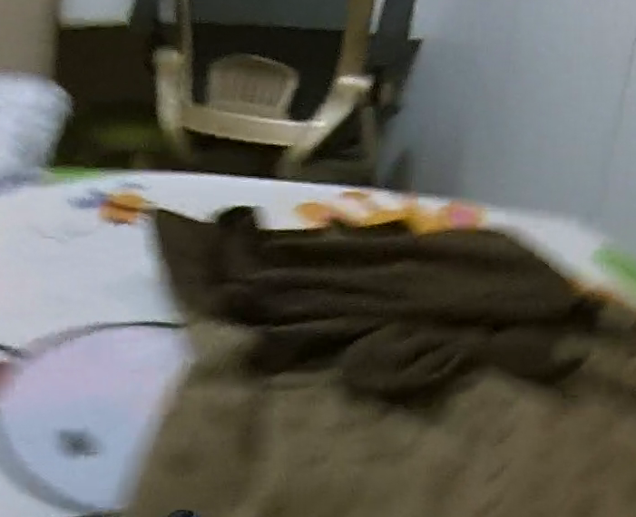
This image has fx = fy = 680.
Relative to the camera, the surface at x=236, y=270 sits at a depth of 39.9 centimeters.
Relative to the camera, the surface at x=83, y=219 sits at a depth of 54.5 centimeters.
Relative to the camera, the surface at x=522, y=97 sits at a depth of 137.5 centimeters.
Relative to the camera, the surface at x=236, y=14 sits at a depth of 151.4 centimeters.
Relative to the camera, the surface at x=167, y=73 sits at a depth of 145.9 centimeters.
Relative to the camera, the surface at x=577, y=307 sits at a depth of 42.2 centimeters.
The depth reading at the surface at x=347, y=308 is 37.9 centimeters.
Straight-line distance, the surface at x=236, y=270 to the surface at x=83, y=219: 21.1 centimeters.
